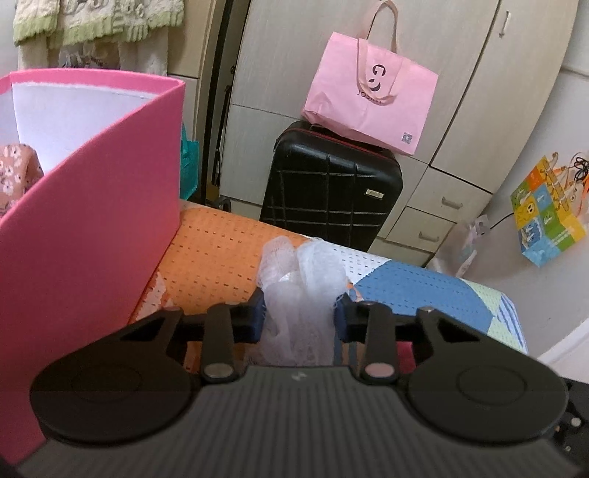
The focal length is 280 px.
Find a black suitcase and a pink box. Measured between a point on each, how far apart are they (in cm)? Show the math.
Black suitcase: at (331, 184), depth ≈ 68.0 cm
Pink box: at (88, 221), depth ≈ 7.7 cm
Gap in the image plane ≈ 19.1 cm
Depth gap = 68.0 - 7.7 = 60.3 cm
Total distance = √(gap in the image plane² + depth gap²) = √(19.1² + 60.3²) = 63.3 cm
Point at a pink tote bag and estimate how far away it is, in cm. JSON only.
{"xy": [372, 96], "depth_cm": 61.7}
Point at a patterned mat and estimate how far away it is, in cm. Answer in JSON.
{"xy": [214, 257], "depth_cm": 18.1}
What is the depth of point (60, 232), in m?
0.061
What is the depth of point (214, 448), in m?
0.036
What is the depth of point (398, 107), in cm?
61.9
